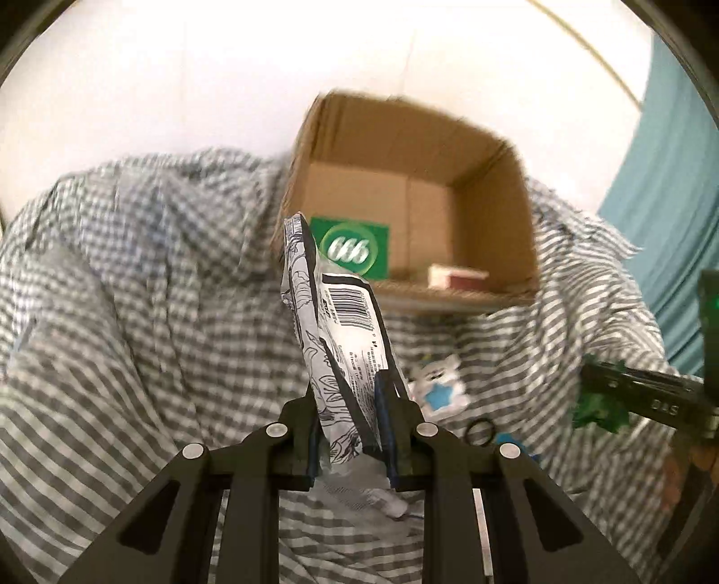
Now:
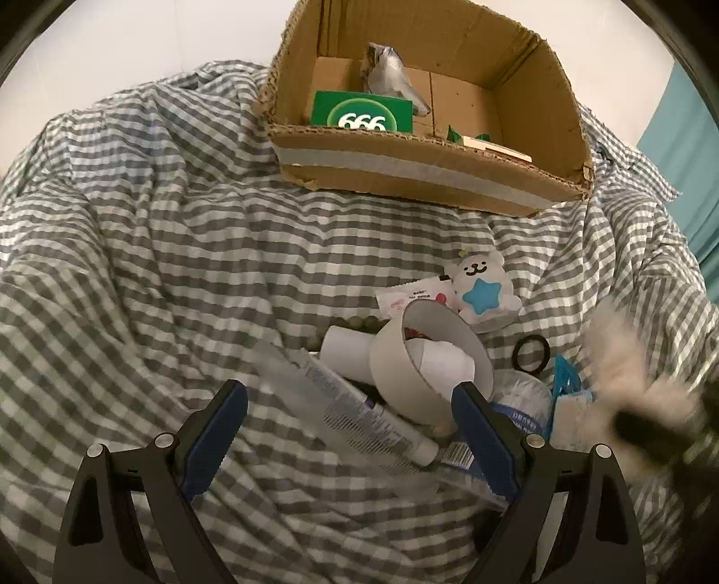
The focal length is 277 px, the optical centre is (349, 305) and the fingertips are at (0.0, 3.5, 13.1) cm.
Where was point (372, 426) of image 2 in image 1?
[359, 492]
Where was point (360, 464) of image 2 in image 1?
[349, 518]
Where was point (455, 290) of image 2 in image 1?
[419, 390]
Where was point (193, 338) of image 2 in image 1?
[214, 425]
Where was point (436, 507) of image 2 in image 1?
[408, 547]
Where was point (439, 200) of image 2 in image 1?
[410, 310]
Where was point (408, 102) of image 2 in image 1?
[387, 227]
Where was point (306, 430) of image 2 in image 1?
[310, 495]
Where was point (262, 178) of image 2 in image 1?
[261, 285]
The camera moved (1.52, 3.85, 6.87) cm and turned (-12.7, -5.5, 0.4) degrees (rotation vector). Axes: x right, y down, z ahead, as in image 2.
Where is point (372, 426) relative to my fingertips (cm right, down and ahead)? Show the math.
Same point in image 1: (359, 492)
Lens distortion: too large to triangulate
Depth by eye ~ 16.1 cm
Right of the camera ~ 1.4 cm
Down from the camera ~ 7.5 cm
Offset = (right, down, depth) - fingertips = (1.4, 7.5, 16.1) - (0.0, 3.5, 13.1) = (1.4, 4.0, 3.0) cm
Between the fingers? no
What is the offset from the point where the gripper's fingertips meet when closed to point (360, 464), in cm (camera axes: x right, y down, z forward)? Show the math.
Same point in image 1: (349, 518)
Lens distortion: too large to triangulate
Depth by eye ~ 15.9 cm
Right of the camera ~ 0.7 cm
Down from the camera ~ 10.4 cm
Offset = (right, down, depth) - fingertips = (0.7, 10.4, 15.9) - (0.0, 3.5, 13.1) = (0.7, 6.9, 2.8) cm
Between the fingers? no
